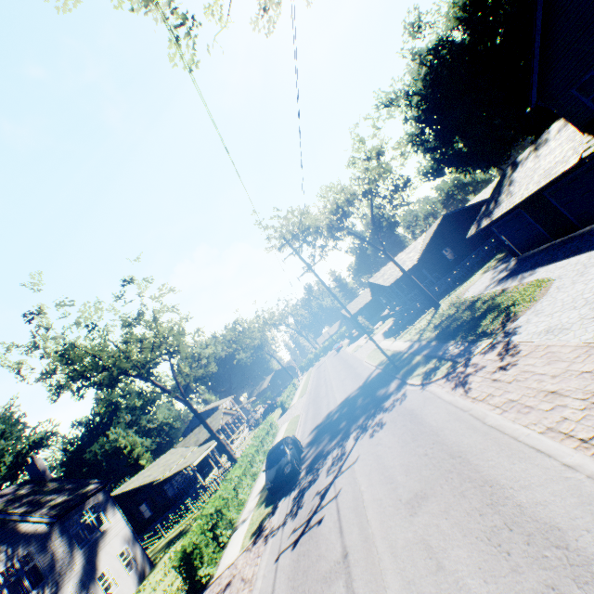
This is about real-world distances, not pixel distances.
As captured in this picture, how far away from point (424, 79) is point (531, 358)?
48.8 metres

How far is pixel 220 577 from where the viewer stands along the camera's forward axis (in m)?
12.2

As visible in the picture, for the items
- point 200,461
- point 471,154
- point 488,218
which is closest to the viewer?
point 488,218

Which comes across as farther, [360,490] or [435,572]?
[360,490]

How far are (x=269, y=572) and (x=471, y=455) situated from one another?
776cm

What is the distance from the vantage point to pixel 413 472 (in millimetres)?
8938

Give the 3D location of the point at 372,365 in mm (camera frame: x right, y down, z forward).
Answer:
(6797, 6130, 26688)

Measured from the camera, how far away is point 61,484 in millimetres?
23031

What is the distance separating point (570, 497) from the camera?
512 centimetres

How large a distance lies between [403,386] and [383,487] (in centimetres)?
763

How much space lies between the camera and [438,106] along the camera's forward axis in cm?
3891

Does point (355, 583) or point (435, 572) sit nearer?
point (435, 572)

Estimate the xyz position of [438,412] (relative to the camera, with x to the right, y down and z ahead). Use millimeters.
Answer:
(5216, 4258, 10945)

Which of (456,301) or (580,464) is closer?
(580,464)

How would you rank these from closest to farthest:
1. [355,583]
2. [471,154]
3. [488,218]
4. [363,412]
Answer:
1. [355,583]
2. [363,412]
3. [488,218]
4. [471,154]

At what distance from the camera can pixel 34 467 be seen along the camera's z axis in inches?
937

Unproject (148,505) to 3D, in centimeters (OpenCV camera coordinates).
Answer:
(-1693, 2383, 3397)

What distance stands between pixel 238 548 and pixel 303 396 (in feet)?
102

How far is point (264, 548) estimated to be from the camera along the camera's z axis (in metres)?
11.6

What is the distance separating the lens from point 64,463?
6756 centimetres

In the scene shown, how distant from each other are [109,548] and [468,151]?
56.1m

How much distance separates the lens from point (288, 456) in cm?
1659

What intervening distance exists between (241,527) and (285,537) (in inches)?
216
